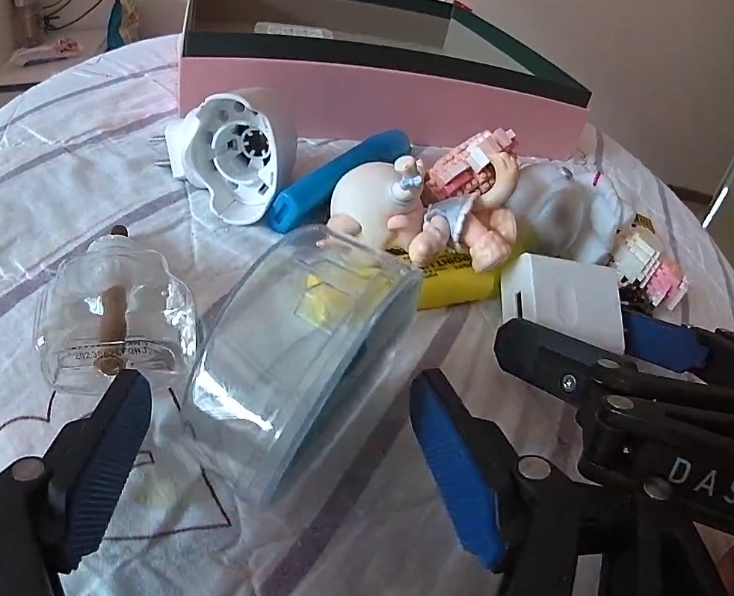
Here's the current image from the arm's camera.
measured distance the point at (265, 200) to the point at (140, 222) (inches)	2
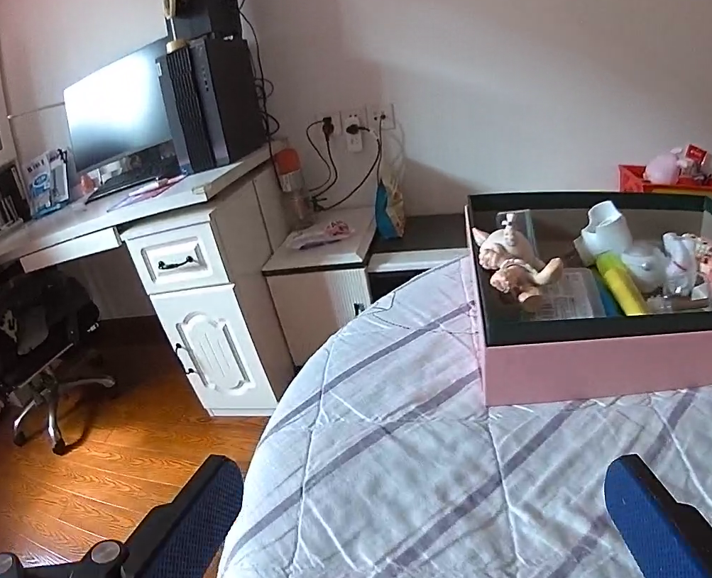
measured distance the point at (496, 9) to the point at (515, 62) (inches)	7
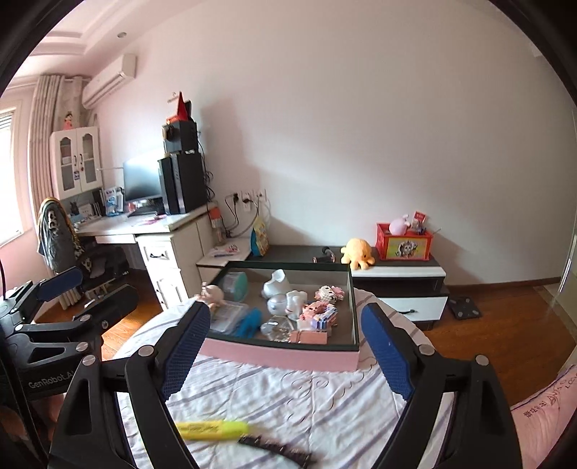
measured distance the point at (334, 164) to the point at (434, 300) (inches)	39
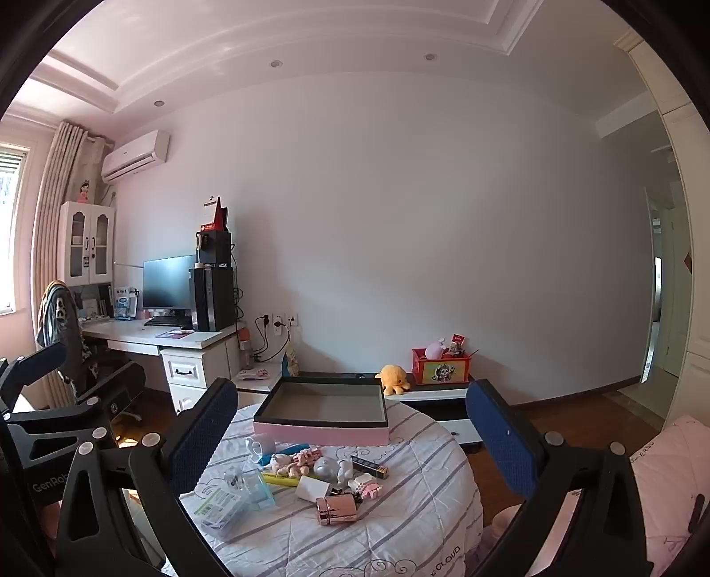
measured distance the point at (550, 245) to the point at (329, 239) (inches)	61
